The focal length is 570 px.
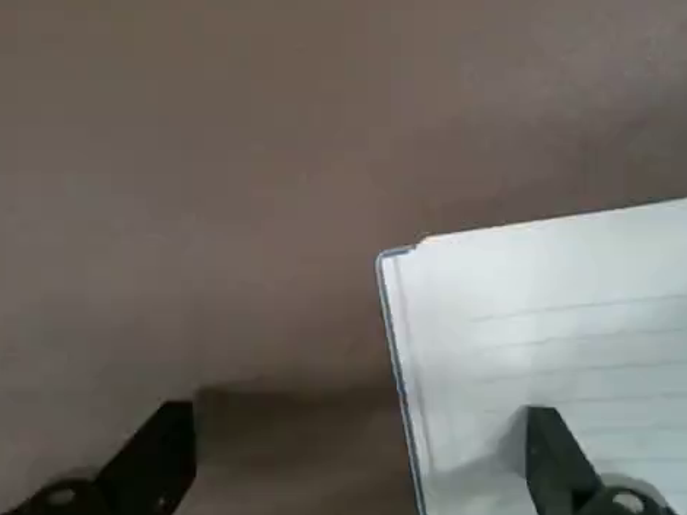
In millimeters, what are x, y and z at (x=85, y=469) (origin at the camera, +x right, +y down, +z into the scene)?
(-71, 58, 166)

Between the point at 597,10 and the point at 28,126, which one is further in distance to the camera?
the point at 28,126

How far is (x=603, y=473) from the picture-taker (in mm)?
140

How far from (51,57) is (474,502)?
16.5 cm

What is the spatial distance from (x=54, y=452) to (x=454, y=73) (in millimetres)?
150

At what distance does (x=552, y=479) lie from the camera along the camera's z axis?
114 mm

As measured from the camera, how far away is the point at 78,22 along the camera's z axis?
15.7 cm

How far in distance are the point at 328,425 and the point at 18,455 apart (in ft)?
0.29

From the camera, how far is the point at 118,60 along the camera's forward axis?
156mm

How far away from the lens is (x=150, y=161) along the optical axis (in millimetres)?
157

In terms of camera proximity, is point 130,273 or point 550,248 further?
point 130,273

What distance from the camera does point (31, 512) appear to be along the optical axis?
0.327 feet

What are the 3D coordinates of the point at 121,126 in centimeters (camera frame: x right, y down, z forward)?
(-6.0, -3.6, 15.7)

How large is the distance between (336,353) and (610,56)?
0.346ft

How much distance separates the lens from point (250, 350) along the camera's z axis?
0.16 m

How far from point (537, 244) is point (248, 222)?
0.08 m

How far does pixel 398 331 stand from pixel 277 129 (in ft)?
0.20

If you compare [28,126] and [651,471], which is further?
[28,126]

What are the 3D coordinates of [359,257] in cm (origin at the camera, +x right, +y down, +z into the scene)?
(0.4, 0.0, 15.1)

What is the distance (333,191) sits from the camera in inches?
5.92

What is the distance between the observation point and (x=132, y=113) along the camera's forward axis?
0.16 m
